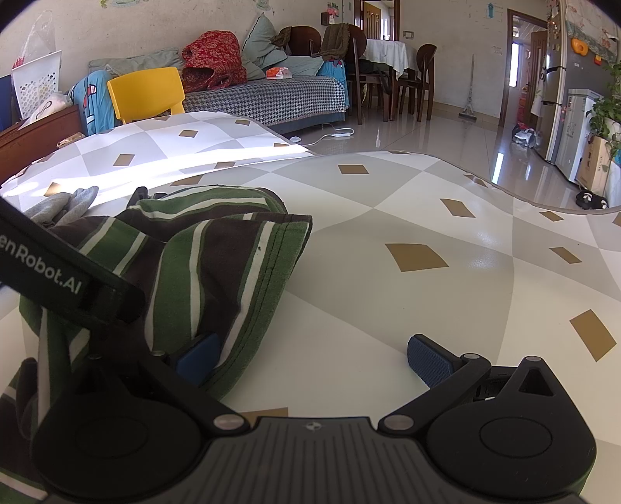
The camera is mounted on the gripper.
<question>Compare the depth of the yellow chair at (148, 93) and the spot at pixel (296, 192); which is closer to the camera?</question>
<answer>the spot at pixel (296, 192)</answer>
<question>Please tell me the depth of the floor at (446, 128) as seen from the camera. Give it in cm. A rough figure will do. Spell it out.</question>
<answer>two hundred thirty-nine centimetres</answer>
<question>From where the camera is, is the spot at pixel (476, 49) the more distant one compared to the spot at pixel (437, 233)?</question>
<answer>yes</answer>
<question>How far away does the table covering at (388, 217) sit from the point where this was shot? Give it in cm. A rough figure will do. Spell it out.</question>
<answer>thirty-two centimetres</answer>
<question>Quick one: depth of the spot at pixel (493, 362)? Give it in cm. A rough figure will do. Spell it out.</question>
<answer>fourteen centimetres</answer>
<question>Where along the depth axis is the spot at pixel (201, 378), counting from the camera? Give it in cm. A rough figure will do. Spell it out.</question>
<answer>ten centimetres</answer>
